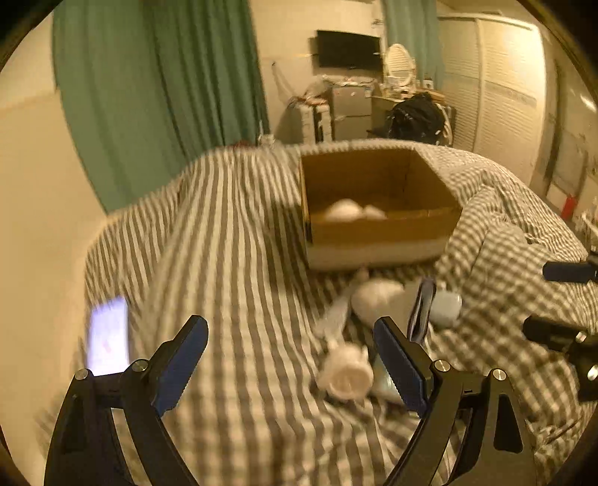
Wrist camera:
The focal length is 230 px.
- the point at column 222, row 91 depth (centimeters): 174
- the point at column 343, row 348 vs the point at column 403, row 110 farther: point at column 403, row 110
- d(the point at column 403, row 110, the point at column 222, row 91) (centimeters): 164
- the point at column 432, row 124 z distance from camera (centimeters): 111
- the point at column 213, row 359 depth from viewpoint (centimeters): 17
